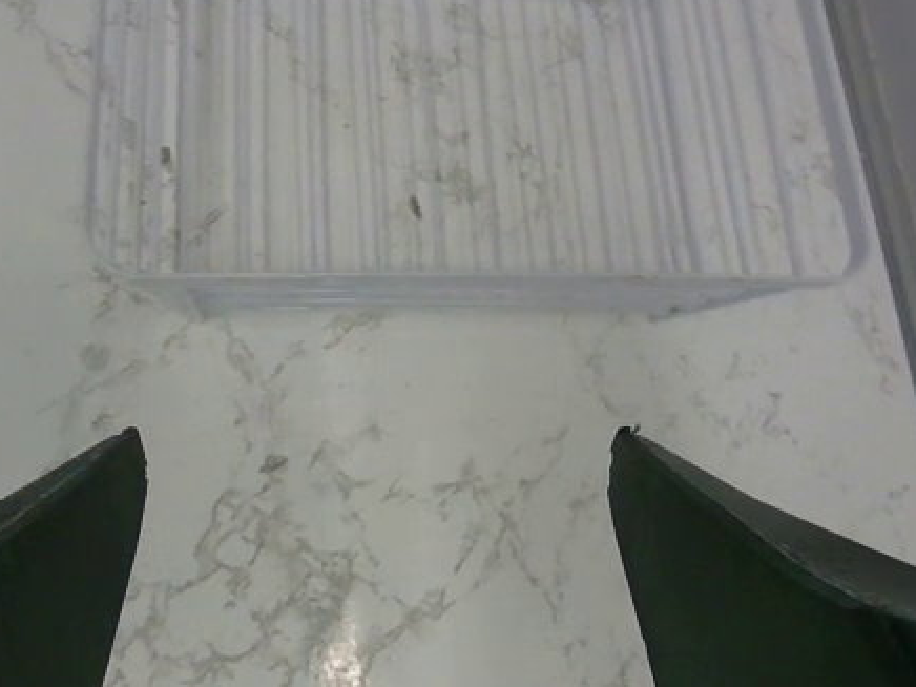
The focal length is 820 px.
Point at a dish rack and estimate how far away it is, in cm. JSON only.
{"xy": [410, 68], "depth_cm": 45.0}
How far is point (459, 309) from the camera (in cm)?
41.8
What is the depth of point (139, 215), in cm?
40.0
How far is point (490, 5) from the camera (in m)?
0.471
